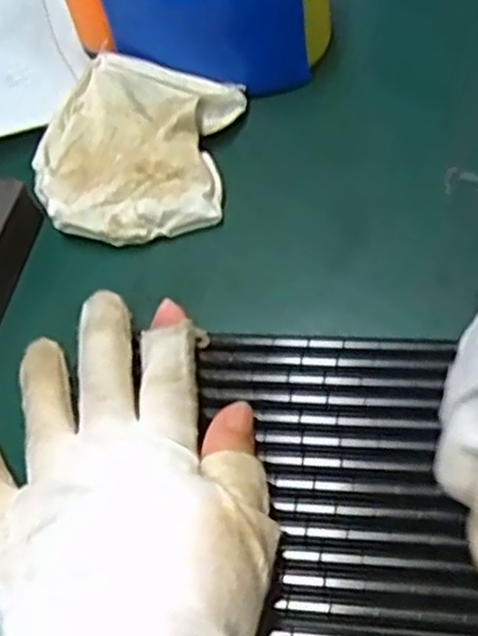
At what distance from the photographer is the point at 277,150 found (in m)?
0.365

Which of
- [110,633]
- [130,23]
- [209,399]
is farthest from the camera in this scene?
[130,23]

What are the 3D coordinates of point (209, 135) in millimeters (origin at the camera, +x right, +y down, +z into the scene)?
(-14, -88, 363)

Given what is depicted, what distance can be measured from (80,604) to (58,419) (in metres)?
0.081

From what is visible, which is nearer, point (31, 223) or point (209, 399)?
point (209, 399)

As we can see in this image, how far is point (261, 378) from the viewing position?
290mm

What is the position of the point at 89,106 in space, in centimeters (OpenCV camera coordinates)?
(-7.6, -10.7, 38.5)

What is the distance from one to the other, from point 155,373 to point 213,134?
0.138 meters

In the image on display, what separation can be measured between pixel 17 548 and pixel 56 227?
0.151 m

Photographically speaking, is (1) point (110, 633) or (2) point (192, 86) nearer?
(1) point (110, 633)

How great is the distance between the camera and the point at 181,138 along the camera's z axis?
0.338 m

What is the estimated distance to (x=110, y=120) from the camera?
0.366m

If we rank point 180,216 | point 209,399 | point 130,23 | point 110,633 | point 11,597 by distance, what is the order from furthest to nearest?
point 130,23, point 180,216, point 209,399, point 11,597, point 110,633

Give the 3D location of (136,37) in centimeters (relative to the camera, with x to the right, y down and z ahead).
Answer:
(-5.1, -13.9, 37.5)

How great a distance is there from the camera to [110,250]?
0.343 m

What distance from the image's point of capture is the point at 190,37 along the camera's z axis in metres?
0.366

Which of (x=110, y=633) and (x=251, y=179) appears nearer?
(x=110, y=633)

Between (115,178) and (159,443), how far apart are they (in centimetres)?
13.4

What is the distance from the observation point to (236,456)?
254 millimetres

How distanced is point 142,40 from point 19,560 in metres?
0.254

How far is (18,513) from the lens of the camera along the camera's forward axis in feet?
0.845

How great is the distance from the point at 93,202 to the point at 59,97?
8.8 centimetres

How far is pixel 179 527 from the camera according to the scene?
224 millimetres
